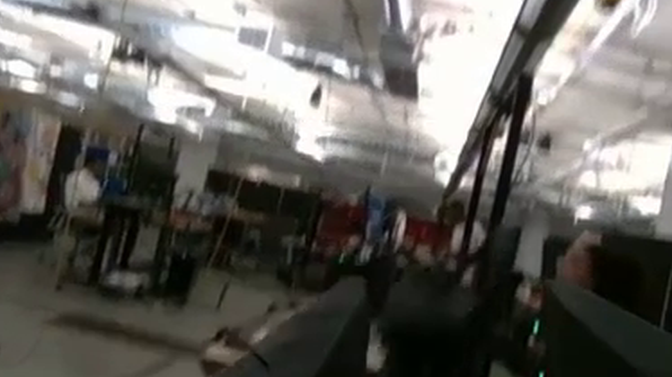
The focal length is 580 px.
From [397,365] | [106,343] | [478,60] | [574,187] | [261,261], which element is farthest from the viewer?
[261,261]

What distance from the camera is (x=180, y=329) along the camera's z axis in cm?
500.5

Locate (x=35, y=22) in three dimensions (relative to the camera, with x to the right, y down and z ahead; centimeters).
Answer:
(-274.8, -152.8, 577.1)

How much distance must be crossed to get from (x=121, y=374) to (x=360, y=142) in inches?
122.32

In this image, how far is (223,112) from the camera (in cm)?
609.4

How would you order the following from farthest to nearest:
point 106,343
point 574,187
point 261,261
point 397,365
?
point 261,261, point 574,187, point 106,343, point 397,365

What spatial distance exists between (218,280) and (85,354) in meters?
2.057

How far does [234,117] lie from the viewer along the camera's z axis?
607.8cm

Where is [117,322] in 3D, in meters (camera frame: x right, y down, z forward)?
(-1.733, 1.078, 4.870)

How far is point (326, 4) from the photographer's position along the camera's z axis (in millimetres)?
4747

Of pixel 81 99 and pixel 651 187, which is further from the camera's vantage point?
pixel 81 99

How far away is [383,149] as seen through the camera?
5849mm

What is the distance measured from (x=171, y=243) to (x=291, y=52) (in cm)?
223.5

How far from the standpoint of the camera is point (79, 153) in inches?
243.57

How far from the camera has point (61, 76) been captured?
6.227 m

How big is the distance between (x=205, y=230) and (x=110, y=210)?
0.960 meters

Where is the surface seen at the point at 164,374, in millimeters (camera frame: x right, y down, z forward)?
(-1100, 1208, 3889)

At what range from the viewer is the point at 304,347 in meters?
0.076

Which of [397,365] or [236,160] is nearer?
[397,365]

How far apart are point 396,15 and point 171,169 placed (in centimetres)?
294.1

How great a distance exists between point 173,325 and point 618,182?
13.805ft

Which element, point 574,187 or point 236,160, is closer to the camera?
point 574,187

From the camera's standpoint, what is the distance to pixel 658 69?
3.997m
